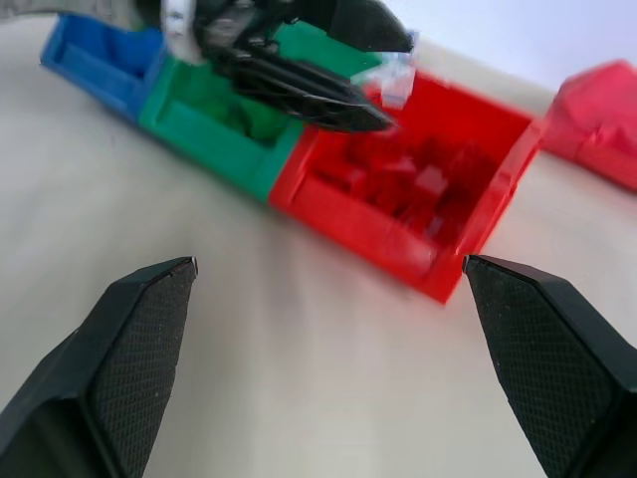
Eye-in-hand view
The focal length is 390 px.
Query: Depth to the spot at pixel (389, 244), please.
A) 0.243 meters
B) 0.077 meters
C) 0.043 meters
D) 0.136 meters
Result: A
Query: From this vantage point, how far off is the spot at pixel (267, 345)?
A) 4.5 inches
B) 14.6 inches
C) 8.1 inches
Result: C
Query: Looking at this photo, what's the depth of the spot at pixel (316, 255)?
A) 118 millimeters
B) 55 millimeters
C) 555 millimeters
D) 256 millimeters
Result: D
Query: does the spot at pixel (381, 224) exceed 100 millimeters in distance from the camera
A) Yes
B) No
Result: A
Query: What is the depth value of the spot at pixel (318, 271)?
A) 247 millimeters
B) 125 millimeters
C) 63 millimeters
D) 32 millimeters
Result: A
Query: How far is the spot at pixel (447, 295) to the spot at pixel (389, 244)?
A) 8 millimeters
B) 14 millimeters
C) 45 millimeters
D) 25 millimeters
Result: C
